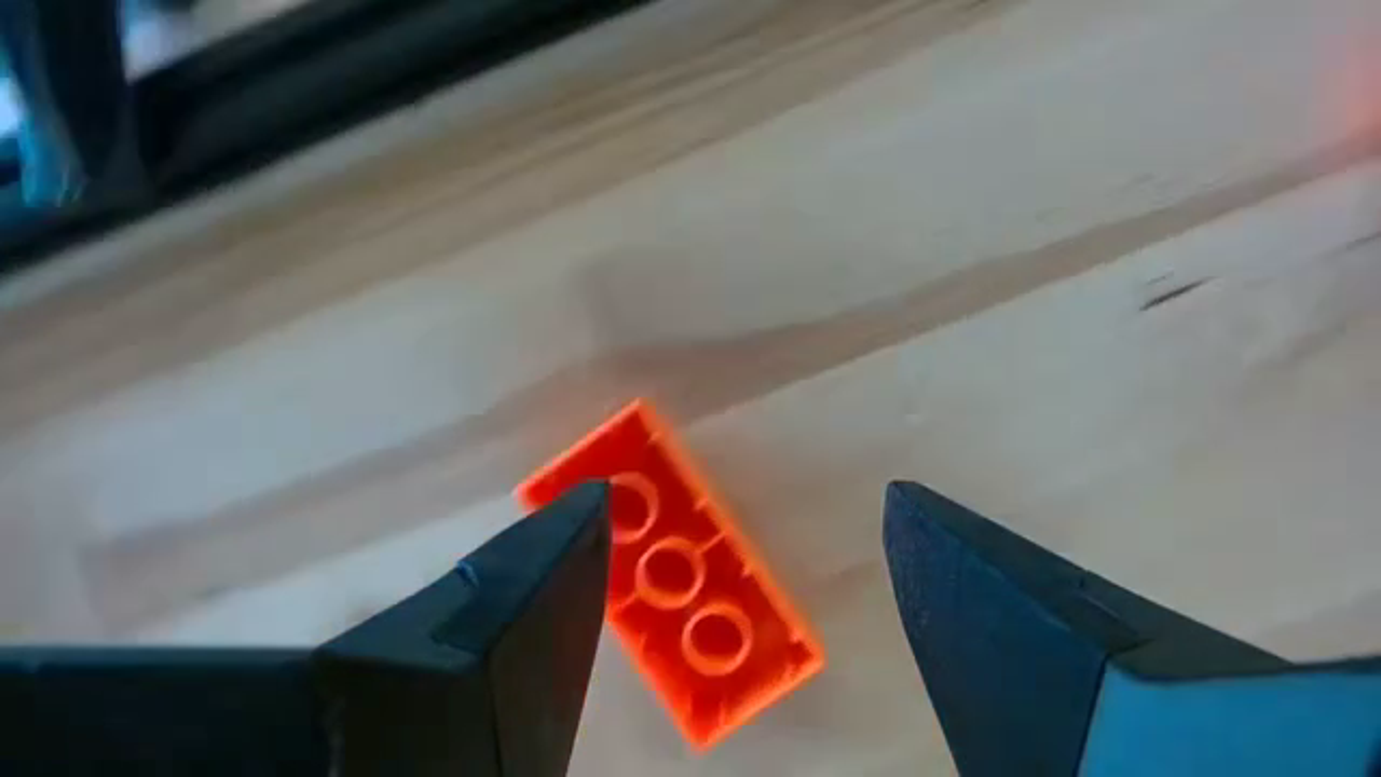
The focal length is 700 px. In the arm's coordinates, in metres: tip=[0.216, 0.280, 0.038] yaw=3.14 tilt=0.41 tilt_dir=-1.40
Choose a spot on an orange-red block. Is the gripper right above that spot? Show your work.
Orange-red block: at (674, 581)
Spot straight below the gripper: (757, 491)
Gap right in the picture ≈ -0.017 m
Gap up in the picture ≈ -0.017 m
Picture right, in the arm's axes = (cos(yaw), sin(yaw)) = (cos(3.14), sin(3.14)) = (-1.000, 0.002)
Picture up, in the arm's axes = (-sin(yaw), cos(yaw)) = (-0.002, -1.000)
Move = gap right × picture right + gap up × picture up = -0.017 × (-1.000, 0.002) + (-0.017) × (-0.002, -1.000) = (0.017, 0.017) m
New position = tip + move = (0.216, 0.280) + (0.017, 0.017) = (0.233, 0.297) m
Distance to move = √(0.017² + 0.017²) = 0.024 m
Lined up (within 0.02 m)? 0.024 ≥ 0.02, so no
